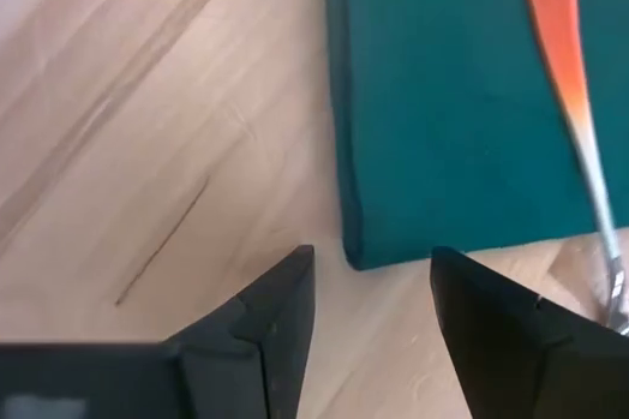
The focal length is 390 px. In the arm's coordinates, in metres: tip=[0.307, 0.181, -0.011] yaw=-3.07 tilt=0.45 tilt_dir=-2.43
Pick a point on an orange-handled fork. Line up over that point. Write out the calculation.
Orange-handled fork: pixel (552, 24)
Going straight down, the gripper lands at: (366, 268)
Error right in the picture ≈ 0.060 m
Error up in the picture ≈ 0.072 m
Picture right, in the arm's axes = (cos(yaw), sin(yaw)) = (cos(-3.07), sin(-3.07)) = (-0.997, -0.072)
Picture up, in the arm's axes = (-sin(yaw), cos(yaw)) = (0.072, -0.997)
Move = error right * picture right + error up * picture up = 0.060 * (-0.997, -0.072) + 0.072 * (0.072, -0.997) = (-0.055, -0.076) m
Target = tip + move = (0.307, 0.181) + (-0.055, -0.076) = (0.252, 0.105) m
Length of the move = sqrt((-0.055)^2 + (-0.076)^2) = 0.094 m
Lined up to begin with (within 0.02 m)? 0.094 >= 0.02, so no
